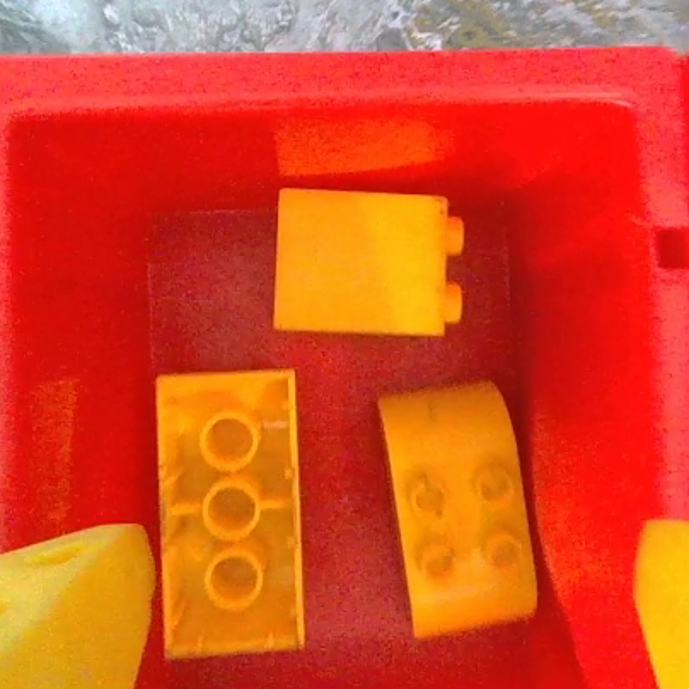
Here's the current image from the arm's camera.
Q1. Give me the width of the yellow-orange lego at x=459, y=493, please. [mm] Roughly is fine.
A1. 32

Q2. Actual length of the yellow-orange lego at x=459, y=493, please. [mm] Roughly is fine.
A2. 59

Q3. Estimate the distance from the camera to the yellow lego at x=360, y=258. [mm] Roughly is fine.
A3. 151

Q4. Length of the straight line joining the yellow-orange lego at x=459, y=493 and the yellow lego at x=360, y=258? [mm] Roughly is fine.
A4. 63

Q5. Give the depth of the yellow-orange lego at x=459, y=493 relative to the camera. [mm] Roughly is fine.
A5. 164

